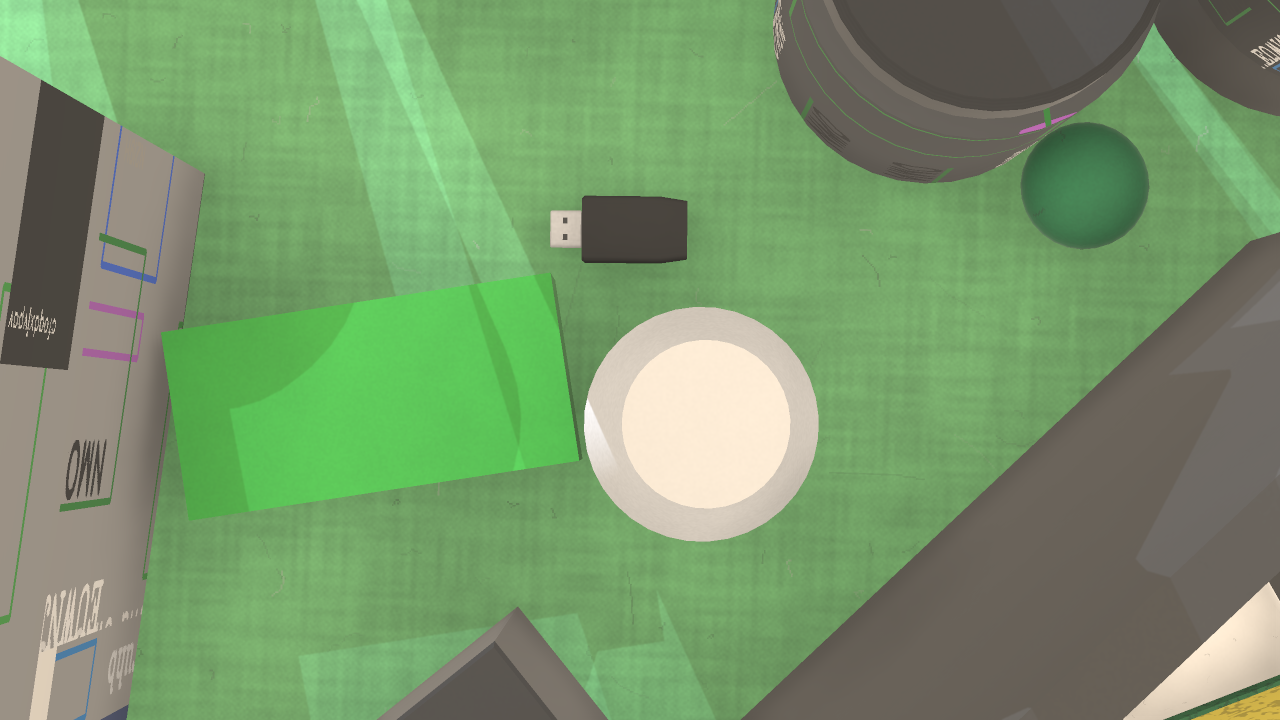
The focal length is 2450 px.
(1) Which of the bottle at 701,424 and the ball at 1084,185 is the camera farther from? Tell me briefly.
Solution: The ball is further.
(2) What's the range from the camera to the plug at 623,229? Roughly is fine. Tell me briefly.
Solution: It's about 54 cm away.
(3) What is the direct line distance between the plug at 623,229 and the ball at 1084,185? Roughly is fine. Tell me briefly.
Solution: Estimated: 10 cm.
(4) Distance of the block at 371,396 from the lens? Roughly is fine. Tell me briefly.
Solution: Roughly 52 cm.
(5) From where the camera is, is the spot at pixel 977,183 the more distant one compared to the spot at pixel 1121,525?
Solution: yes
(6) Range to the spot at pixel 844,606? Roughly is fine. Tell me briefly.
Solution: The camera is 55 cm from the spot at pixel 844,606.
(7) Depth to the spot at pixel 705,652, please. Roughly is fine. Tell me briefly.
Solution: Somewhere near 55 cm.
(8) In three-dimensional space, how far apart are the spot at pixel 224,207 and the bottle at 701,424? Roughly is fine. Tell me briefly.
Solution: roughly 16 cm
